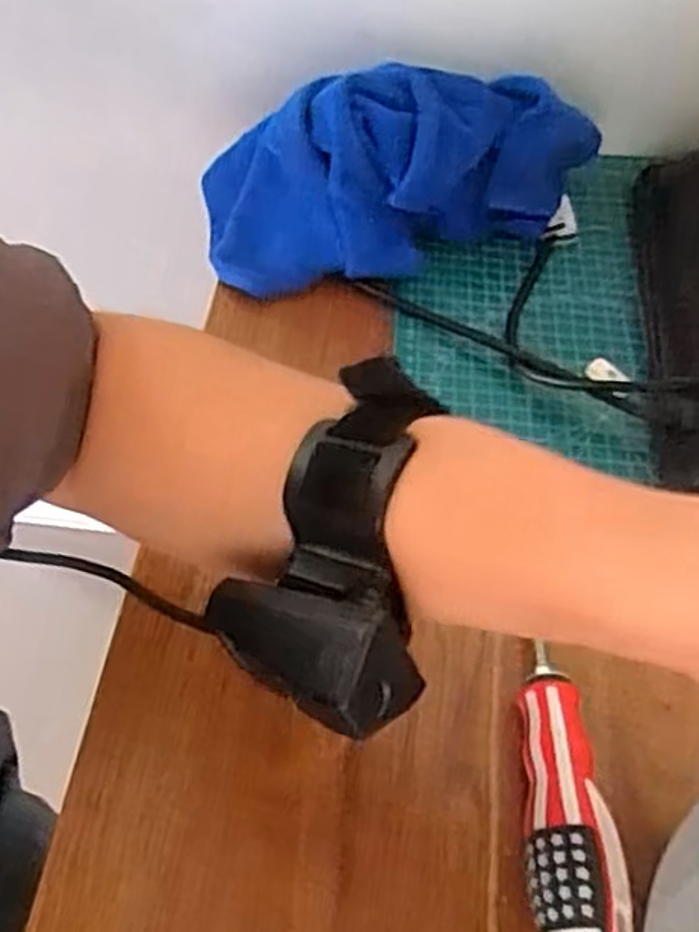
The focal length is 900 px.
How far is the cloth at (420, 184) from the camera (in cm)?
55.1
